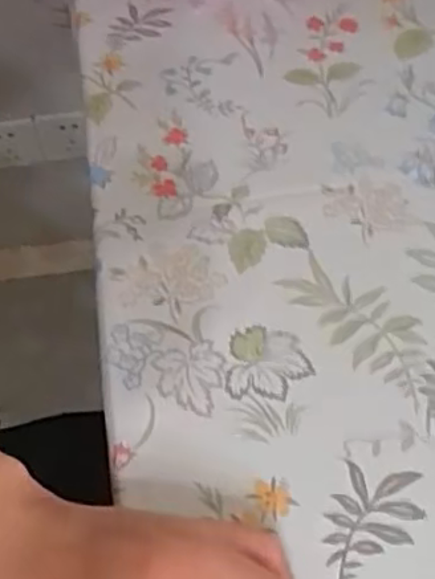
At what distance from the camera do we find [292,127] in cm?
45.7

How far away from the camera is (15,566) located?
280 mm

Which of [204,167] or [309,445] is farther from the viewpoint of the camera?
[204,167]

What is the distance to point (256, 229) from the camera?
421mm

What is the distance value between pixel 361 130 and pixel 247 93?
7.7cm

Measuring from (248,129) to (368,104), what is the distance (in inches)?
3.17

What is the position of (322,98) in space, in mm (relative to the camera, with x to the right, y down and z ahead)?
(67, -122, 470)

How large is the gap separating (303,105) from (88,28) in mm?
163

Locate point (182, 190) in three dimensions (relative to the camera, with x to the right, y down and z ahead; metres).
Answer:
(-0.021, -0.058, 0.431)

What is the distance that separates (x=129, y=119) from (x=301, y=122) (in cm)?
10.8

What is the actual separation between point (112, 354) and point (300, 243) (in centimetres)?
12.0

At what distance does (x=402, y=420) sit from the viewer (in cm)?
36.6

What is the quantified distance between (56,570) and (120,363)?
0.395ft

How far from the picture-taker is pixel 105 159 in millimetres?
448

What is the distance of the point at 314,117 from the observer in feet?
1.518

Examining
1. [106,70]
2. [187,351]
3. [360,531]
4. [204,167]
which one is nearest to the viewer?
[360,531]

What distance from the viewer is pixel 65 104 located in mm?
896

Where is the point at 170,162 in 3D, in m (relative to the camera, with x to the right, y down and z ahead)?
(-0.028, -0.077, 0.441)

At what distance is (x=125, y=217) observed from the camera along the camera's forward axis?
418 mm

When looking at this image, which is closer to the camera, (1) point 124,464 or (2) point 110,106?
(1) point 124,464

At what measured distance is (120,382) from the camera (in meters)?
0.371

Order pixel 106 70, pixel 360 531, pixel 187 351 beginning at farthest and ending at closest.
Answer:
pixel 106 70
pixel 187 351
pixel 360 531
